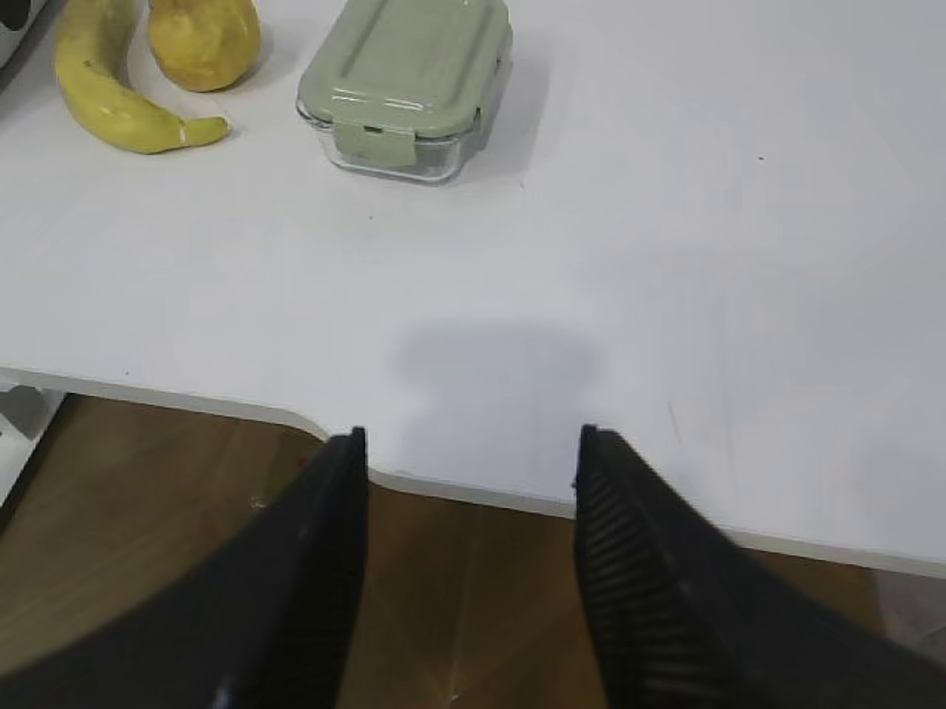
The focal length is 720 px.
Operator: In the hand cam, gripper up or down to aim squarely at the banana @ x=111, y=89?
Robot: up
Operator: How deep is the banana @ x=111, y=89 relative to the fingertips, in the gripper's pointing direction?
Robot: about 34.7 cm
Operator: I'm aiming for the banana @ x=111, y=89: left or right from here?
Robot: left
